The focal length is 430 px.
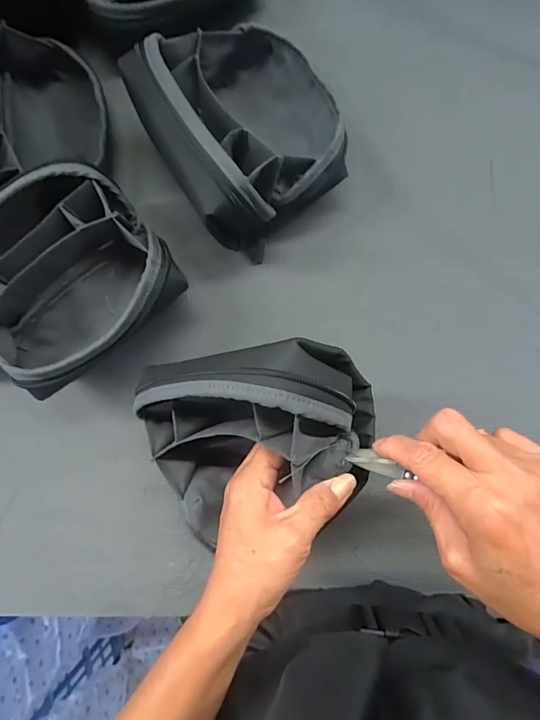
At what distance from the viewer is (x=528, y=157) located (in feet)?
1.319

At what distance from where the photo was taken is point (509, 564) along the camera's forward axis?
18.8 cm

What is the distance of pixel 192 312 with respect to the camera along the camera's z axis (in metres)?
0.412

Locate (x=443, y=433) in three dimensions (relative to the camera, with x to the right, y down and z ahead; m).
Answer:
(0.087, 0.037, 0.215)

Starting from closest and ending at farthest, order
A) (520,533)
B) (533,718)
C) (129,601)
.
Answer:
(520,533), (533,718), (129,601)

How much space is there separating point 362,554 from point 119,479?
238mm

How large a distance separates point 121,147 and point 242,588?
426 mm

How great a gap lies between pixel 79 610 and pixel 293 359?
1.152 feet

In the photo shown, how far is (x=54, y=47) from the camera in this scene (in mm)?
401

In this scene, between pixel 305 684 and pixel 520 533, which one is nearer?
pixel 520 533

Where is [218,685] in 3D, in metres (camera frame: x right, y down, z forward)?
(-0.029, 0.182, 0.238)

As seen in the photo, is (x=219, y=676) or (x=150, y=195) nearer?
(x=219, y=676)

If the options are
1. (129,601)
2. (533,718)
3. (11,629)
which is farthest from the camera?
(11,629)

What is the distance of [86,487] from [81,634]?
2.628 feet

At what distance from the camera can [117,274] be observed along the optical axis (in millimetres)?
380

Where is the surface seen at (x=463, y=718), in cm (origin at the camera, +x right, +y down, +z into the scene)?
(8.5, 15.8, 18.8)

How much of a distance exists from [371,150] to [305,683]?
1.351ft

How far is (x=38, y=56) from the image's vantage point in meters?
0.408

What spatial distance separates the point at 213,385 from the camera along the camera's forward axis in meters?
0.253

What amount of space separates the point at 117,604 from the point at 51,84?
1.720 ft

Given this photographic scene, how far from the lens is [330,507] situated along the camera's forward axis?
0.250 meters

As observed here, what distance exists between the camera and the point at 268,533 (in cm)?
23.3

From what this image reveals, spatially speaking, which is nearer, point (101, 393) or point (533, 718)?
point (533, 718)
